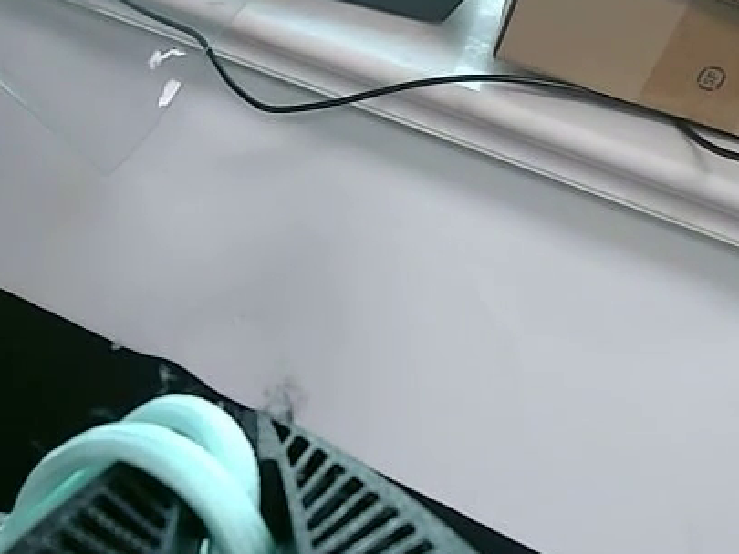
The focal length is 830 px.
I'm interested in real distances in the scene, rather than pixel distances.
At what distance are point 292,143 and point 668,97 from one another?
170 mm

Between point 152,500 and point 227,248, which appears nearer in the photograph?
point 152,500

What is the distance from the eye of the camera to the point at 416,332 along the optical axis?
0.453 metres

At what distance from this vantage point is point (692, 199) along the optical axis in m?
0.348

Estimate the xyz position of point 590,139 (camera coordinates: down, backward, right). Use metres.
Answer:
(-0.056, -0.348, 0.088)

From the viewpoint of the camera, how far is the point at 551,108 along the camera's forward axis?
13.94 inches

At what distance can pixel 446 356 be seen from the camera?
0.456m

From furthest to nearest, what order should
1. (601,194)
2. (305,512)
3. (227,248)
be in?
(227,248), (601,194), (305,512)

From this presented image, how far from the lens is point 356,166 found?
1.344 feet

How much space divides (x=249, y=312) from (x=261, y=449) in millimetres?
370

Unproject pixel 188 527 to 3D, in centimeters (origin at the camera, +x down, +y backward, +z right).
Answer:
(3.3, -10.8, -2.4)

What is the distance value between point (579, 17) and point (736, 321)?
0.158 metres

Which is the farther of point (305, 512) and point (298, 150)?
point (298, 150)

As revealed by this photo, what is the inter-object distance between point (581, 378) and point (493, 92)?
0.162m

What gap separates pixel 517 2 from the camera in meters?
0.334

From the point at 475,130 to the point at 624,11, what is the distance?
0.239 ft

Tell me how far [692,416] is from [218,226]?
26.3cm

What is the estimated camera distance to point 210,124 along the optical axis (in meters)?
0.423

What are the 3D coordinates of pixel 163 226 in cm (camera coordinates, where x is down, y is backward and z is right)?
(-2.9, -47.2, -11.9)

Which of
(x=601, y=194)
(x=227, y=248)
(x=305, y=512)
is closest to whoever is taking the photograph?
(x=305, y=512)

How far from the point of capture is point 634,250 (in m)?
0.388

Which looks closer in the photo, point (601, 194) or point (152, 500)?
point (152, 500)

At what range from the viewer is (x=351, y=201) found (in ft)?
1.384
